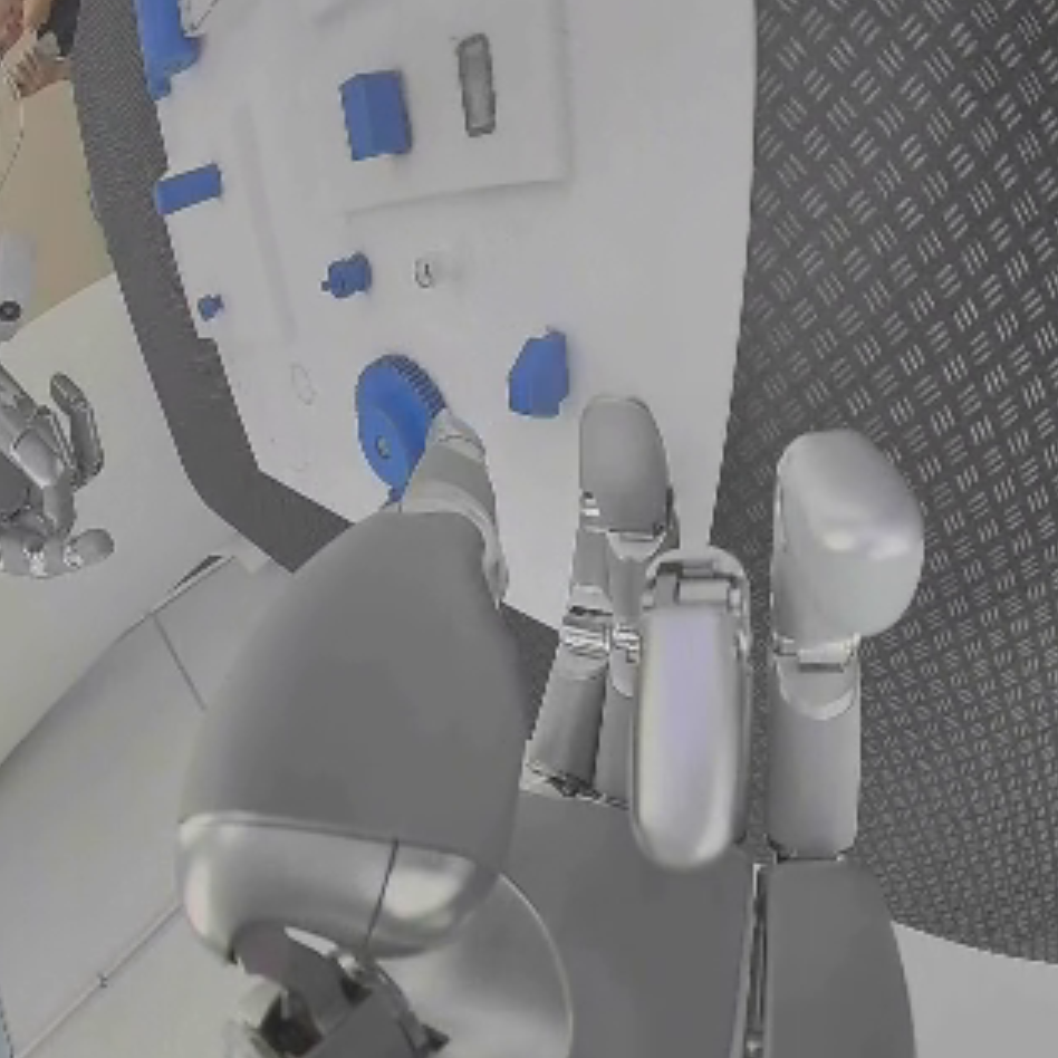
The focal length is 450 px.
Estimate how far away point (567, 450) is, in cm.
16.5
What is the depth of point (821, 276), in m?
0.094
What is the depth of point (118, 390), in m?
1.031
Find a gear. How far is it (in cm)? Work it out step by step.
Pixel: (393, 413)
Opposite edges: (368, 462), (416, 362)
Size in pixels = √((416 - 368)² + (462 - 362)²) = 111 px
True size ≈ 4.7 cm
Distance from the camera = focal length × true size / size in pixels = 450 × 4.7 / 111 = 19.1 cm
